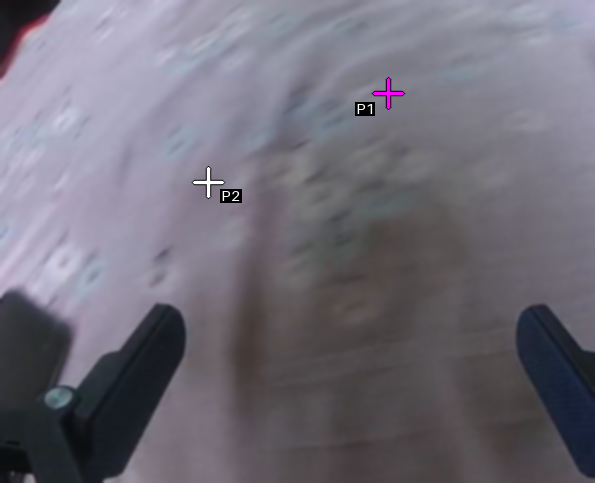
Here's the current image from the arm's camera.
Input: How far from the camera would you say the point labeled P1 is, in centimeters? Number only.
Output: 22.0
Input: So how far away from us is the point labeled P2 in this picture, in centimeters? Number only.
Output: 22.4
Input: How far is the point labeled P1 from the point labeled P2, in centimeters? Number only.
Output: 11.3
